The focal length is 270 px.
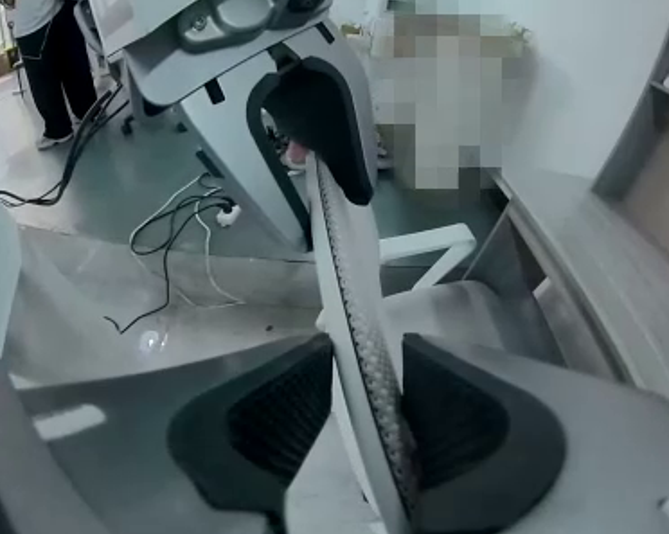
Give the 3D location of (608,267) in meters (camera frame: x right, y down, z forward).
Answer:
(0.510, 0.031, 0.373)

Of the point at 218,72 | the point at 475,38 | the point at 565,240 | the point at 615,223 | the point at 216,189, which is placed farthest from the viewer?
the point at 216,189

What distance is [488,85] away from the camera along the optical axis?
2.521ft

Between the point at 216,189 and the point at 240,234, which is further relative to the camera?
the point at 216,189

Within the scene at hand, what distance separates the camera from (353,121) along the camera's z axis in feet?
0.45

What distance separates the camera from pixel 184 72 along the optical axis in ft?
0.28

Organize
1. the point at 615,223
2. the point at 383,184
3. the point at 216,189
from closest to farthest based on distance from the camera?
the point at 615,223 < the point at 216,189 < the point at 383,184

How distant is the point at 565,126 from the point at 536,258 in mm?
654

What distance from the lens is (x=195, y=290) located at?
3.377 feet

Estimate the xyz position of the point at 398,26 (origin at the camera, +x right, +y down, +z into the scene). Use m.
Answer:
(0.340, -1.360, 1.134)

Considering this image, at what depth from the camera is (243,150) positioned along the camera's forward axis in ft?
0.37

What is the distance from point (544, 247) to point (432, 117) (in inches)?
30.06

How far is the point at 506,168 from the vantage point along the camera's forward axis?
0.56 metres

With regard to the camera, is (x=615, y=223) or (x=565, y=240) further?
(x=615, y=223)

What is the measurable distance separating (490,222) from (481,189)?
256 mm

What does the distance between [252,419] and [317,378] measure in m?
0.04

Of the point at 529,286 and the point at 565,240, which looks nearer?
the point at 565,240

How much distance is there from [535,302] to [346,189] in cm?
91.4

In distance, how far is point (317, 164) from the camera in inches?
6.32

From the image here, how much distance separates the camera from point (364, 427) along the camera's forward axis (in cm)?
9.6

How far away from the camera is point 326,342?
0.12m

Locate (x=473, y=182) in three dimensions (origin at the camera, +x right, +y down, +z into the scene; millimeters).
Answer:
(733, -423, 1262)

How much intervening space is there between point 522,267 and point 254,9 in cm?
93.1
